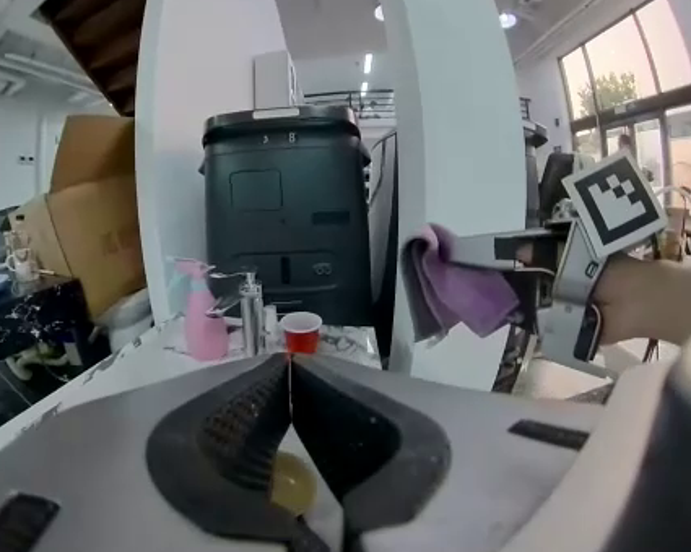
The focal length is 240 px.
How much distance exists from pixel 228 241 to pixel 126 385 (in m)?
0.488

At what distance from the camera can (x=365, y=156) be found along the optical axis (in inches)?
30.25

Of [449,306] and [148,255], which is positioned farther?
[148,255]

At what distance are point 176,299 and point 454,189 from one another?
2.977 feet

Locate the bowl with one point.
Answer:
(288, 483)

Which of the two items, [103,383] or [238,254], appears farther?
[238,254]

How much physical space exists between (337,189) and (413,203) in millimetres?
282

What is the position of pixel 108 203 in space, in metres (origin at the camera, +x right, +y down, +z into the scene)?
(-0.833, -0.233, 0.594)

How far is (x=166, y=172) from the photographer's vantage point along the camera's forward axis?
64.8cm

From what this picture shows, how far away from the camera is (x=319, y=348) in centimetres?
47.2

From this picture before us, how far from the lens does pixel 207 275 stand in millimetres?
404

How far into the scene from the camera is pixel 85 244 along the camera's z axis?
52.7 centimetres

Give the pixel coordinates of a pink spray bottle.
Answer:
(204, 320)

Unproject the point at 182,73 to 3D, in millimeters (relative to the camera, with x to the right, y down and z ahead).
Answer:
(-602, -784, 617)

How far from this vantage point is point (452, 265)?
0.767ft

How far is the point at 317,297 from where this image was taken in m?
0.771

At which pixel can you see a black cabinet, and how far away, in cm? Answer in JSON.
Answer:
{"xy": [283, 210], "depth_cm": 67.6}

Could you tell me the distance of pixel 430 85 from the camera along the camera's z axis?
0.364 meters

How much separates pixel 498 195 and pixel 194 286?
58.0 centimetres

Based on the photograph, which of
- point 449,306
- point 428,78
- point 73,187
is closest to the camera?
point 449,306
